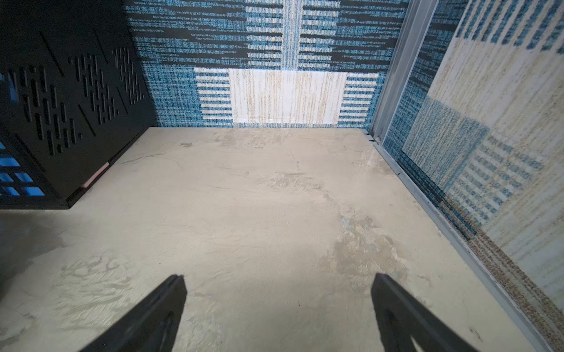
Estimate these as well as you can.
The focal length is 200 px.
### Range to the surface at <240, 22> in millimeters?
376 mm

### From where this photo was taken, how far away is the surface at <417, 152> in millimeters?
389 mm

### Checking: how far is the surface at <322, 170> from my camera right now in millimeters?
344 mm

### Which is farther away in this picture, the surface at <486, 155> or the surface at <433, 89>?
The surface at <433, 89>

